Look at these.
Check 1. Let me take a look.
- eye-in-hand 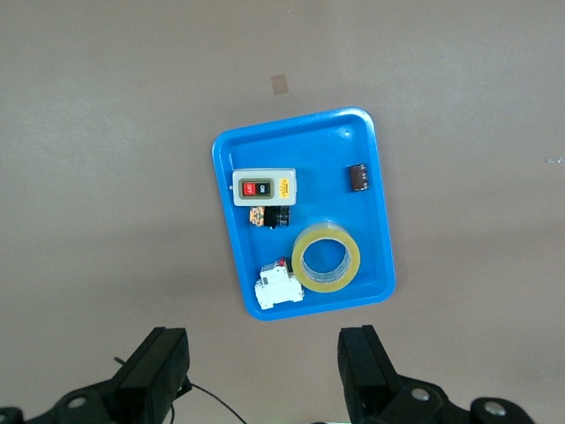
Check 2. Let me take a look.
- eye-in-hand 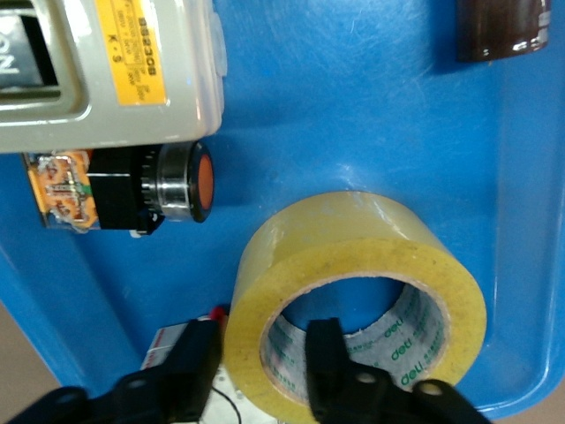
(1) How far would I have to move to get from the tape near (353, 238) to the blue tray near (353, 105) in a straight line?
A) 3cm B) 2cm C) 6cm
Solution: C)
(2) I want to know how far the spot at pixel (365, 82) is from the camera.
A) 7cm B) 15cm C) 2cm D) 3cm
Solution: B)
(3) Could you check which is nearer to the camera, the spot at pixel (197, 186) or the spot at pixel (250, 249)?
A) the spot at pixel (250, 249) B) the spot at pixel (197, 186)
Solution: B)
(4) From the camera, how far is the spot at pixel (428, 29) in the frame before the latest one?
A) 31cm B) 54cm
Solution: B)
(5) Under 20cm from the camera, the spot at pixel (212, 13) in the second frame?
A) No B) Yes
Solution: B)
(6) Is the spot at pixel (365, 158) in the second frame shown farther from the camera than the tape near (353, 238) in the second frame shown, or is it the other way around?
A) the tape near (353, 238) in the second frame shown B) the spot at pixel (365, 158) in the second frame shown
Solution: B)
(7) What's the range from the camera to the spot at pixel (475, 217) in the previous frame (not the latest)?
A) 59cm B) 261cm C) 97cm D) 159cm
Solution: A)
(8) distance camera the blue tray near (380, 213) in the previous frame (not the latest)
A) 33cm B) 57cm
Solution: B)
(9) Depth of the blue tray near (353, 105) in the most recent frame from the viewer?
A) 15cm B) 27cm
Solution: A)
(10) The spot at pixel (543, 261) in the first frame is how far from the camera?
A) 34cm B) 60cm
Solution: B)
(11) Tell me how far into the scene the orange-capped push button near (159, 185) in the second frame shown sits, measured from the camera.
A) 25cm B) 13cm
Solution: B)
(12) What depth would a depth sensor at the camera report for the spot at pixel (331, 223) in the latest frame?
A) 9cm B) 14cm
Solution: B)
